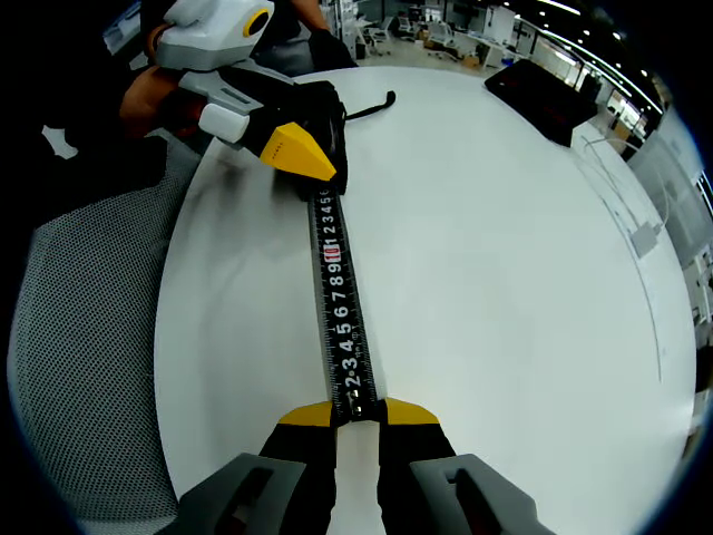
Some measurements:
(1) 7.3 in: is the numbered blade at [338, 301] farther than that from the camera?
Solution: no
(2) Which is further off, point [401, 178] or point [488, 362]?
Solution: point [401, 178]
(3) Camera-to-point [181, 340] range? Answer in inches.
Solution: 5.8
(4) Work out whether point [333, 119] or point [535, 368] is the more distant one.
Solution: point [333, 119]
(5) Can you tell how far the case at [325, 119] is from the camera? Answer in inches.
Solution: 5.7
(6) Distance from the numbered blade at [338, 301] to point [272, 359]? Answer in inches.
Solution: 2.4
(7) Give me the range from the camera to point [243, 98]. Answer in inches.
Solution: 4.5
